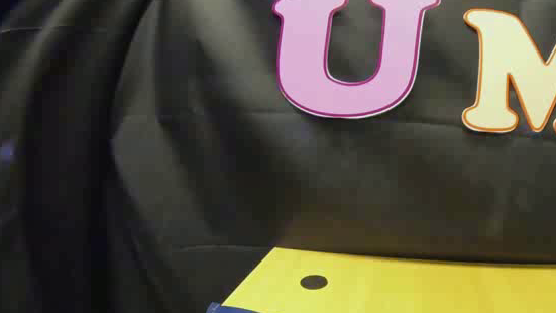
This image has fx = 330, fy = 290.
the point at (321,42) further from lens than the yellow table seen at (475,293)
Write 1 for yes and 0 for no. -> 1
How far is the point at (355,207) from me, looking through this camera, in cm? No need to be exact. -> Close to 60 cm.
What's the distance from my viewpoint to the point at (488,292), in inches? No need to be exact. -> 17 in, roughly.
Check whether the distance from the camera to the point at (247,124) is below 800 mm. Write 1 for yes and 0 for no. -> 1
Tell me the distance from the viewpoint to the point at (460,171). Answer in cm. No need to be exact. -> Depth: 52 cm.
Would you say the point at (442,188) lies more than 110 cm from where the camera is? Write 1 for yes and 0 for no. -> 0
